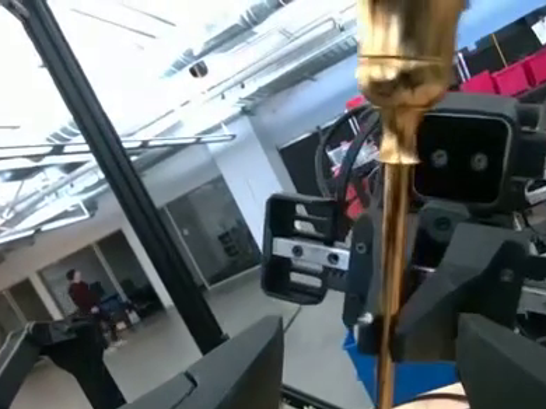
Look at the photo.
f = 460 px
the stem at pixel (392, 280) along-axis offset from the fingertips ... 2.8 centimetres
